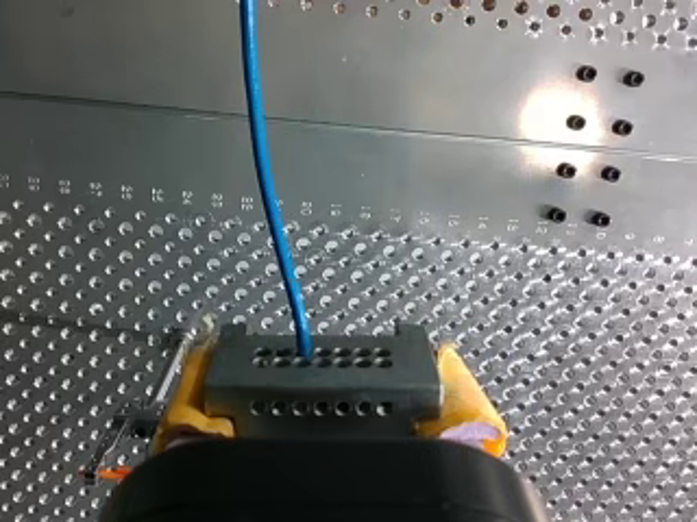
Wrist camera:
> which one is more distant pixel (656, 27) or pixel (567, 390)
Pixel (567, 390)
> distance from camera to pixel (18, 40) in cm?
39.8 cm
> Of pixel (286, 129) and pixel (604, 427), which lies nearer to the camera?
Pixel (286, 129)
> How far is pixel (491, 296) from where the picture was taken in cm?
46.5 cm
